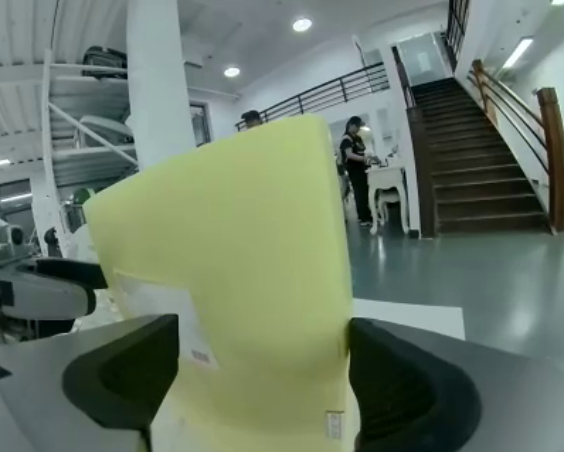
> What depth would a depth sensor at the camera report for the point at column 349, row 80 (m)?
5.23 metres.
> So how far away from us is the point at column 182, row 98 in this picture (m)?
0.94 metres.
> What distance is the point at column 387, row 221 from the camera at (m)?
2.82 metres.
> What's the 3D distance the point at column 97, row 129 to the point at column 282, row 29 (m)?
6.42 metres.
